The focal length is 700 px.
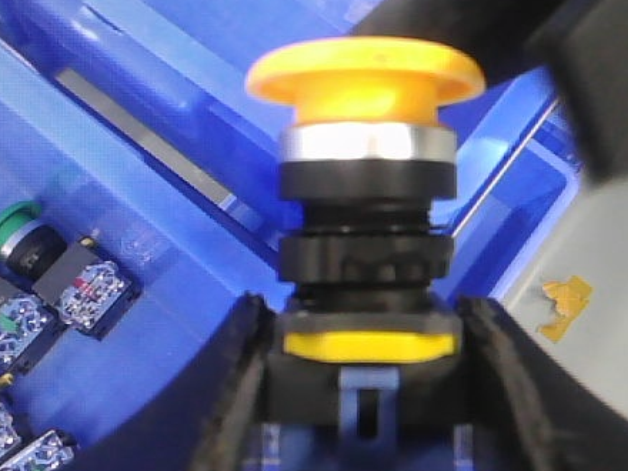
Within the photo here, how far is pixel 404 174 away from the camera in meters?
0.103

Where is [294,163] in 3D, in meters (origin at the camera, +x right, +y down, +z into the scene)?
(-0.003, -0.011, 0.108)

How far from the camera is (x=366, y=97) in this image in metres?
0.102

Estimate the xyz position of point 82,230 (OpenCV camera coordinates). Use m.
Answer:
(-0.122, -0.003, 0.382)

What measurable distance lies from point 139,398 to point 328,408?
296 millimetres

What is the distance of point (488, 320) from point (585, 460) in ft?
0.137

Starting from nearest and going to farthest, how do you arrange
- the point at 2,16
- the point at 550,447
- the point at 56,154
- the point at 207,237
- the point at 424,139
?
the point at 550,447 < the point at 424,139 < the point at 207,237 < the point at 56,154 < the point at 2,16

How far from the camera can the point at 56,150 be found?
259 millimetres

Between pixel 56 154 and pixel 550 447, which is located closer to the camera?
pixel 550 447

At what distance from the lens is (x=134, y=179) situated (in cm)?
25.0

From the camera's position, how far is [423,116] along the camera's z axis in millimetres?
107

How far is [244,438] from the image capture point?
0.313 feet

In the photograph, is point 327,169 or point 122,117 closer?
point 327,169

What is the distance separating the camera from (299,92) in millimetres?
107

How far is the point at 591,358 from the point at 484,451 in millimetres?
1097

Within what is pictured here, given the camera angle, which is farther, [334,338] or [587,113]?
[334,338]

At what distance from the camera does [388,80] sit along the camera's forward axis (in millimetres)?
102

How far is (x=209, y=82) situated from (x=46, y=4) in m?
0.087

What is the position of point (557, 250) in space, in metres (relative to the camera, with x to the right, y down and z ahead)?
(0.414, 0.026, 1.174)

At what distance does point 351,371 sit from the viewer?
0.106m

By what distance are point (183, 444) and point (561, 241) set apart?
1.183m

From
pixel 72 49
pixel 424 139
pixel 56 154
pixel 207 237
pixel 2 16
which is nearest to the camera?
pixel 424 139
